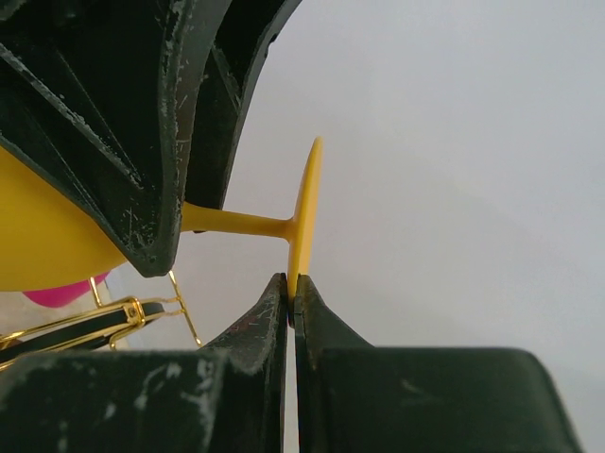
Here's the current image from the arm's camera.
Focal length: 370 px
quick q: the point at (25, 344) farther from cam than the point at (474, 189)?
(a) No
(b) Yes
Answer:
(a)
Camera-to-point at (69, 277) range?
(a) 138 mm
(b) 68 mm
Answer:
(a)
How much distance separates the camera from the point at (344, 255)?
(a) 574 mm
(b) 1042 mm
Answer:
(a)
Determine the distance from the point at (481, 271) to the point at (69, 277).
(a) 1955 mm
(b) 260 mm
(c) 509 mm
(d) 998 mm
Answer:
(c)
Where along the depth axis is the point at (213, 120), counting from the camera?
(a) 137 mm
(b) 65 mm
Answer:
(a)
Range to the point at (483, 33)?
(a) 533 mm
(b) 1097 mm
Answer:
(a)
